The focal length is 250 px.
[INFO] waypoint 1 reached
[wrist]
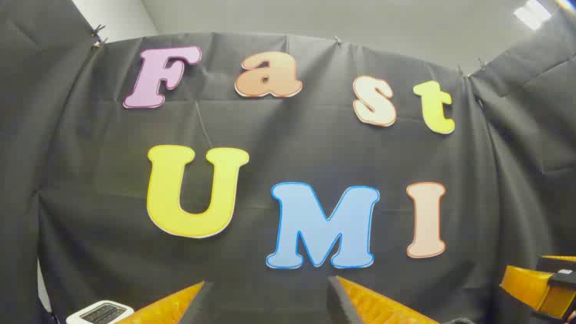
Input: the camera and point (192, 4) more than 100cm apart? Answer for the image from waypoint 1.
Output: yep
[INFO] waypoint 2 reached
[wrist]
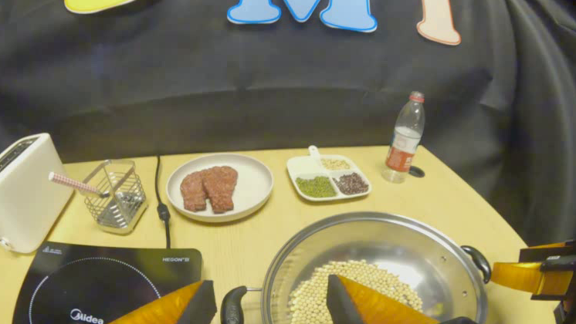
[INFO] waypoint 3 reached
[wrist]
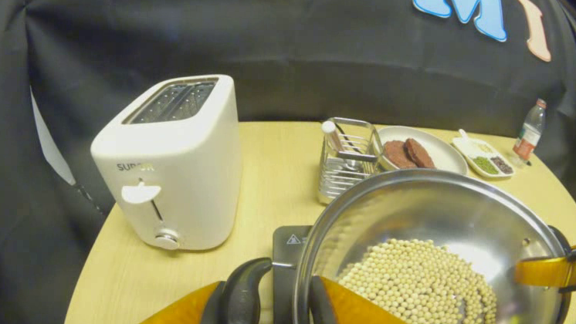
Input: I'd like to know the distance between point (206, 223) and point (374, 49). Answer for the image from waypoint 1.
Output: approx. 112.3cm
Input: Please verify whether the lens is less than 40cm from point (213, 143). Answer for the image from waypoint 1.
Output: nope
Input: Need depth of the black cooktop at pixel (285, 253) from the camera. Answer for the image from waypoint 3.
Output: approx. 23.4cm
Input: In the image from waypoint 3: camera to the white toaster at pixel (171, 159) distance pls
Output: approx. 18.9cm
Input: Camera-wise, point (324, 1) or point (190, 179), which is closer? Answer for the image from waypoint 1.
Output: point (190, 179)
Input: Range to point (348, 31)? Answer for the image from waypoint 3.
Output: approx. 44.8cm
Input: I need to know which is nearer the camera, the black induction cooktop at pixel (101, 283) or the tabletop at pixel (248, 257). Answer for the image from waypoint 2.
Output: the black induction cooktop
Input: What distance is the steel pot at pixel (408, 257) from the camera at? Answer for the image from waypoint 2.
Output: approx. 31.1cm
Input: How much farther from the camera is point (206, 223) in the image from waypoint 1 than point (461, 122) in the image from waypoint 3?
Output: 14.5cm
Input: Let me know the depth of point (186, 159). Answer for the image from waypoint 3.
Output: approx. 19.7cm
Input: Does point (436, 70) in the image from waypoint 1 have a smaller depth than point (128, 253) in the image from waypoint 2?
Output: nope
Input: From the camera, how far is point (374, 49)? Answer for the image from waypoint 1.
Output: approx. 101.7cm
